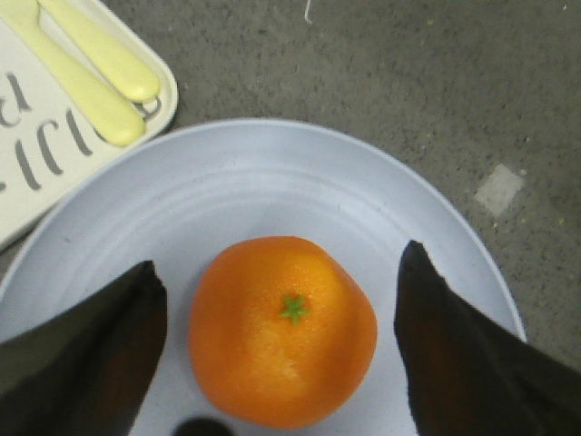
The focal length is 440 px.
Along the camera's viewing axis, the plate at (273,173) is 23.4 centimetres out.
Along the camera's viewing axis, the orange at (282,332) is 15.5 centimetres out.
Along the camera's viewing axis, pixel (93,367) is 7.9 centimetres out.
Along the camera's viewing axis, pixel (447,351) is 9.0 centimetres out.
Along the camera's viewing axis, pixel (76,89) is 24.2 centimetres out.
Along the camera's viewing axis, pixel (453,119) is 28.8 centimetres out.
